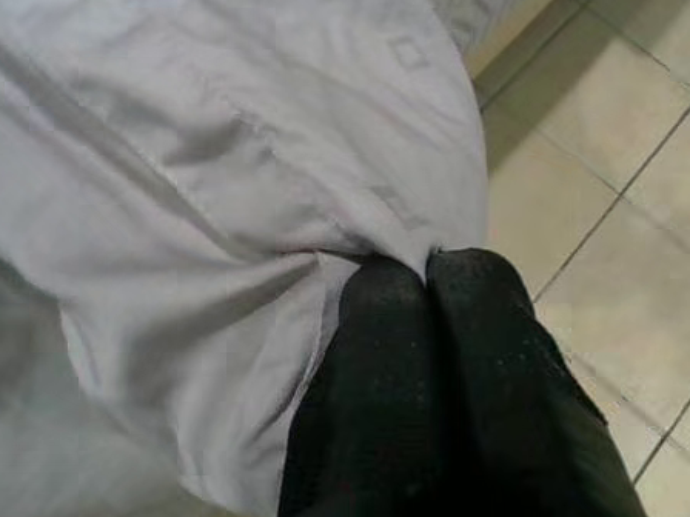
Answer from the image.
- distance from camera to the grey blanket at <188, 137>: 11 centimeters.
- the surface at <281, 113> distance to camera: 11 centimeters.
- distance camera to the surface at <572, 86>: 75 centimeters.
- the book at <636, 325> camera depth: No book in this image.
